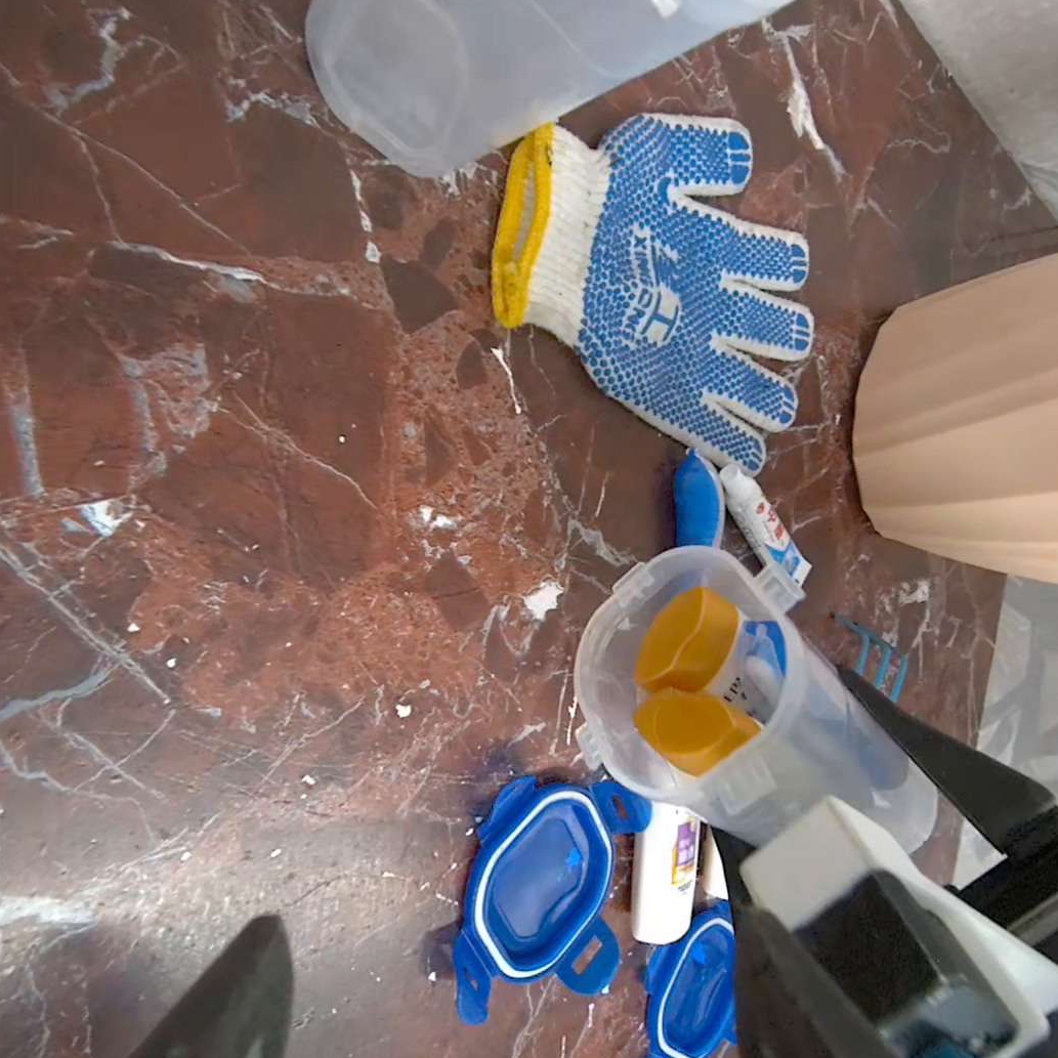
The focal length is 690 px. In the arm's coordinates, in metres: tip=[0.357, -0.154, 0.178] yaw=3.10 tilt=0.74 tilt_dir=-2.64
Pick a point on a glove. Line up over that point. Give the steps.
Glove: at (628, 269)
Where the gripper would land: (199, 677)
Offset right in the image ≈ 0.181 m
Offset up in the image ≈ 0.145 m
Image right, in the arm's axes = (cos(yaw), sin(yaw)) = (cos(3.10), sin(3.10)) = (-0.999, 0.042)
Image up, in the arm's axes = (-sin(yaw), cos(yaw)) = (-0.042, -0.999)
Move = offset right × image right + offset up × image up = 0.181 × (-0.999, 0.042) + 0.145 × (-0.042, -0.999) = (-0.187, -0.137) m
Target = tip + move = (0.357, -0.154) + (-0.187, -0.137) = (0.170, -0.291) m
Distance to move = √((-0.187)² + (-0.137)²) = 0.232 m
Already lined up (within 0.02 m)? 0.232 ≥ 0.02, so no
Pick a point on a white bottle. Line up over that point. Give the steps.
White bottle: at (669, 841)
Where the gripper would land: (199, 677)
Offset right in the image ≈ 0.207 m
Offset up in the image ≈ -0.108 m
Image right, in the arm's axes = (cos(yaw), sin(yaw)) = (cos(3.10), sin(3.10)) = (-0.999, 0.042)
Image up, in the arm's axes = (-sin(yaw), cos(yaw)) = (-0.042, -0.999)
Move = offset right × image right + offset up × image up = 0.207 × (-0.999, 0.042) + (-0.108) × (-0.042, -0.999) = (-0.202, 0.117) m
Target = tip + move = (0.357, -0.154) + (-0.202, 0.117) = (0.155, -0.037) m
Distance to move = √((-0.202)² + 0.117²) = 0.233 m
Already lined up (within 0.02 m)? 0.233 ≥ 0.02, so no
